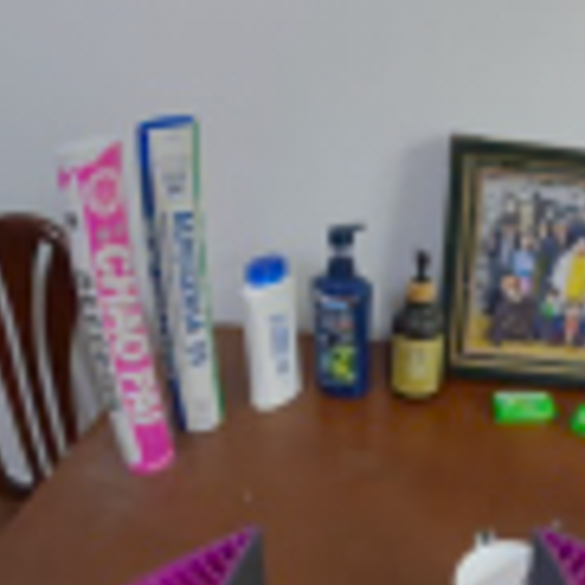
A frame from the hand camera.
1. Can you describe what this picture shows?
A blurry view of a brown tabletop against a pale wall shows two tall tubes, a white bottle with a blue cap, two pump bottles, a framed group photo and small green items, with a chair at the left.
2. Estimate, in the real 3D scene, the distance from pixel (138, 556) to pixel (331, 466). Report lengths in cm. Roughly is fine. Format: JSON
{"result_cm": 26}
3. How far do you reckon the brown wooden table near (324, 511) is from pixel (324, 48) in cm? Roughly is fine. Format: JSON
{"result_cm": 62}
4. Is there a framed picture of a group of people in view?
Yes, a framed picture of a group of people stands on the right.
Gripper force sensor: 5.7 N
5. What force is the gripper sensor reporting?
The gripper sensor is reporting 5.7 N.
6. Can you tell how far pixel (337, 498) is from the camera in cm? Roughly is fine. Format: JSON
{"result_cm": 61}
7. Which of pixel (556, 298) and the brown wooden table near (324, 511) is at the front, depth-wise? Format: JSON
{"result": "brown wooden table near (324, 511)"}
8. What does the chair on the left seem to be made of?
The chair seems to be made of dark wood.
